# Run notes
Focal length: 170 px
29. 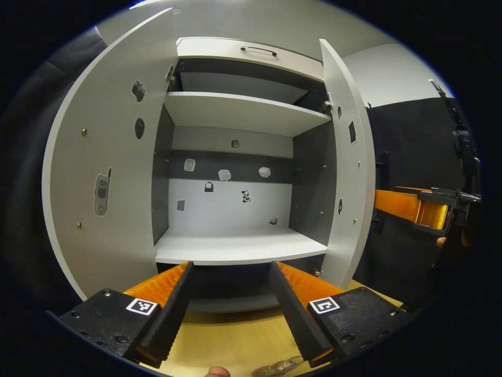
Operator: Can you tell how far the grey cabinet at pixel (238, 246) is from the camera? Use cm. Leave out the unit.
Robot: 43.8
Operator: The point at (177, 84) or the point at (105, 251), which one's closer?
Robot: point at (105, 251)
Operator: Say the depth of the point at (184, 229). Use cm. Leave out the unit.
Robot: 55.5
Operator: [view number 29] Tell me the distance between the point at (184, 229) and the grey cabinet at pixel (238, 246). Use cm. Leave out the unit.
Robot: 23.6
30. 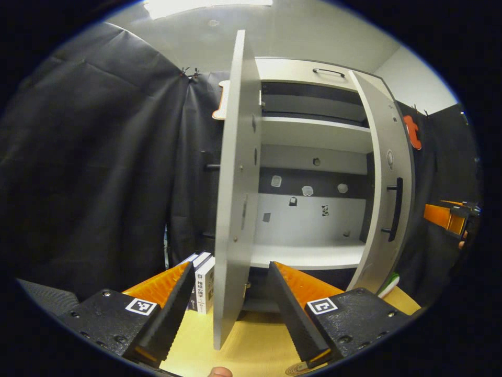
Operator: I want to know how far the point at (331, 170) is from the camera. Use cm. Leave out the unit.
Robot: 64.2
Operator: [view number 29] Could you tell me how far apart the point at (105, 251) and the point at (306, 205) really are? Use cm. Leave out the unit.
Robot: 57.4
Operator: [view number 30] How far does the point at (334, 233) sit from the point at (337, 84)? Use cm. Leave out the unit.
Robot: 65.3
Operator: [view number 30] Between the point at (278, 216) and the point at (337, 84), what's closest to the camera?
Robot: point at (337, 84)
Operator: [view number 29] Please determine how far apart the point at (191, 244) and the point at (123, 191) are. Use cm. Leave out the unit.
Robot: 28.5
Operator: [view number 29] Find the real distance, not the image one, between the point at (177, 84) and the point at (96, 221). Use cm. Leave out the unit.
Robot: 51.8
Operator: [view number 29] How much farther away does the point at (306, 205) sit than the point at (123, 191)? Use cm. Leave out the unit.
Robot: 39.0
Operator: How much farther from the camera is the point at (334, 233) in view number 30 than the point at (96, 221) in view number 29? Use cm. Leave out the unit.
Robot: 52.8
